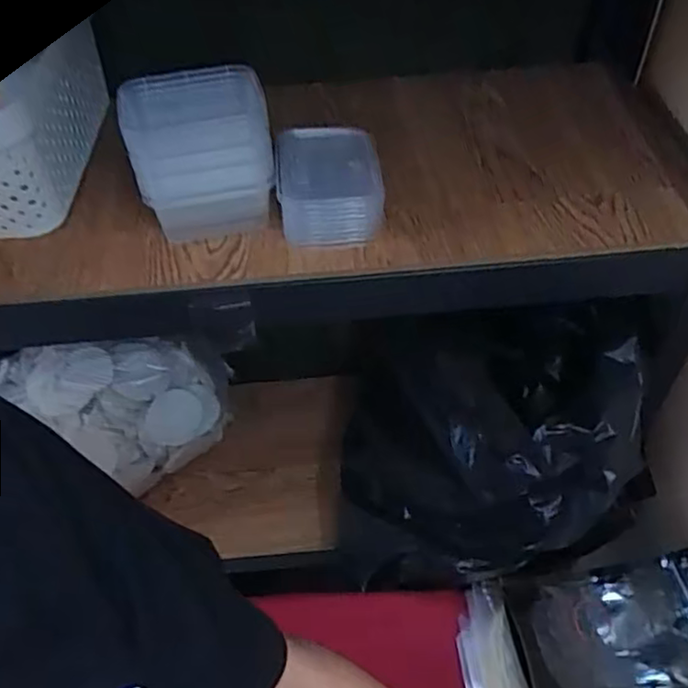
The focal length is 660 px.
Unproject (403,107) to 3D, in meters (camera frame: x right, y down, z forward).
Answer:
(0.071, -0.284, 0.793)

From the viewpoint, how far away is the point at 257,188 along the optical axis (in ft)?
1.713

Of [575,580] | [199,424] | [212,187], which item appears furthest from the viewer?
[199,424]

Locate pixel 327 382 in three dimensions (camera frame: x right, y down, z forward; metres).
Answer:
(-0.027, 0.064, 1.089)

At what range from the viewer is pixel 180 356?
88.3 cm

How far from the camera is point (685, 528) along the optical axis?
638mm

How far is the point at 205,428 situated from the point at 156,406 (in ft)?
0.293

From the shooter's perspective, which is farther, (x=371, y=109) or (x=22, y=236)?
(x=371, y=109)

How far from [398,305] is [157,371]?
1.399 ft

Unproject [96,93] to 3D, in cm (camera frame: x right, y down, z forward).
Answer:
(-24.6, -25.0, 65.8)

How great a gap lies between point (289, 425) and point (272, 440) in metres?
0.038

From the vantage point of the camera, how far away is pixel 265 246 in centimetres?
56.0

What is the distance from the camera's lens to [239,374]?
1.075 m

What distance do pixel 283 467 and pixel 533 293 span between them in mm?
556

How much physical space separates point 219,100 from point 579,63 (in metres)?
0.460

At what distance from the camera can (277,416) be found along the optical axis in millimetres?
1067

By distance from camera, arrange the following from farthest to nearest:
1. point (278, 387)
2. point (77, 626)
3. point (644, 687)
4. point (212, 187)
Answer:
point (278, 387) > point (644, 687) > point (212, 187) > point (77, 626)

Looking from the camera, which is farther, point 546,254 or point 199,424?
point 199,424

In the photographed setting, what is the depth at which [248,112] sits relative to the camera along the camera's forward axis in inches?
20.28

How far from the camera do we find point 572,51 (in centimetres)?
77.9

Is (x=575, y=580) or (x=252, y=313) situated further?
(x=575, y=580)

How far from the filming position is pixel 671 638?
0.588 m

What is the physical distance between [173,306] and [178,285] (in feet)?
0.058
